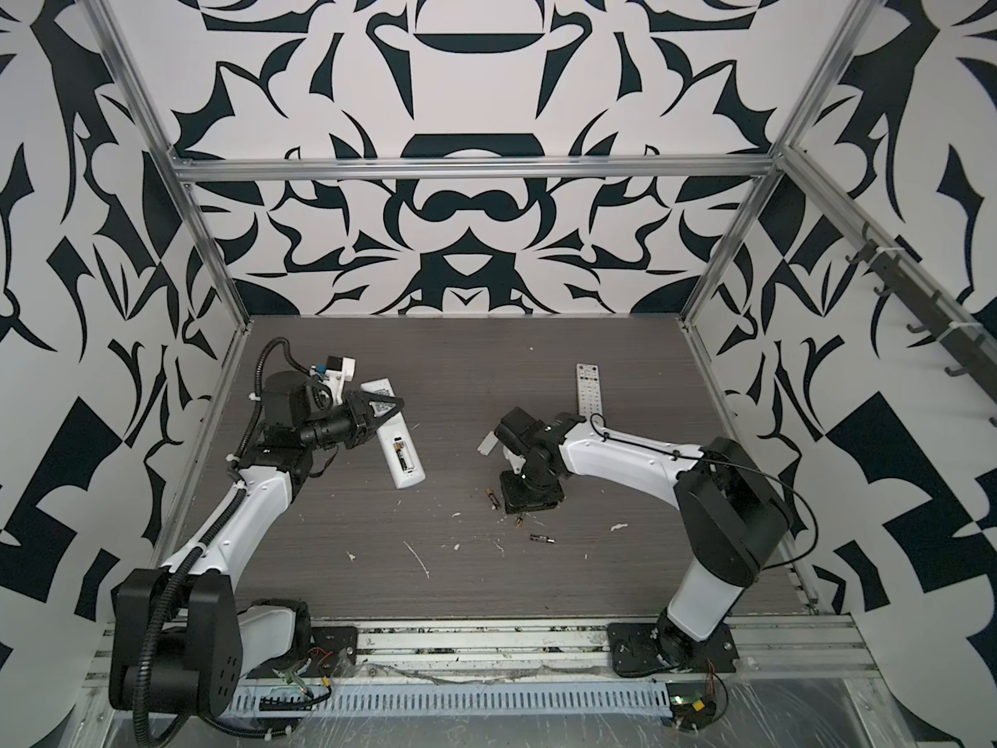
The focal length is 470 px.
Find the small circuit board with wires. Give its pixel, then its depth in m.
(693, 705), 0.709 m
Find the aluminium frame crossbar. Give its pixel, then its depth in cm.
(182, 168), 93.9 cm
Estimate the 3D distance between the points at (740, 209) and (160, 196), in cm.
122.9
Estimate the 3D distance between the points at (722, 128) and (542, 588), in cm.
92.4
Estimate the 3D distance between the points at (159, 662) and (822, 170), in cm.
118.8
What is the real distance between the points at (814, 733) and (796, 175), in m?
0.907
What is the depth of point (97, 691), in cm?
72.2
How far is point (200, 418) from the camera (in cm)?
108.7
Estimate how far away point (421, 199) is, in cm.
103.6
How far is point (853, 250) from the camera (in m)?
0.752
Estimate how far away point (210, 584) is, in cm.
41.8
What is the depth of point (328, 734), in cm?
68.5
